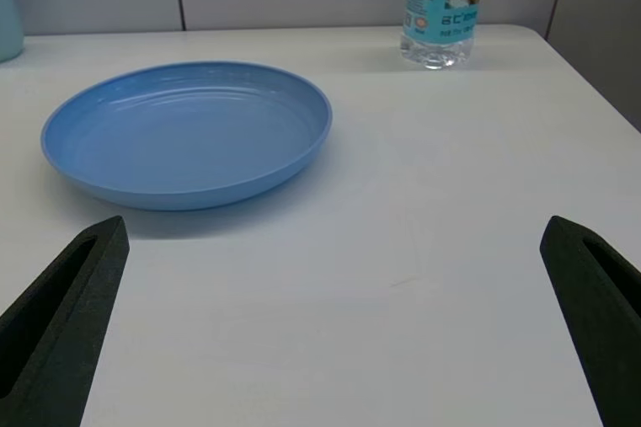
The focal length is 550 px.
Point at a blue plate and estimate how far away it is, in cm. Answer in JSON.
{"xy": [182, 136], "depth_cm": 40.1}
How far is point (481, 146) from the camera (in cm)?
38.4
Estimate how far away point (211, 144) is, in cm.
39.1
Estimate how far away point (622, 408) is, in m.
0.094
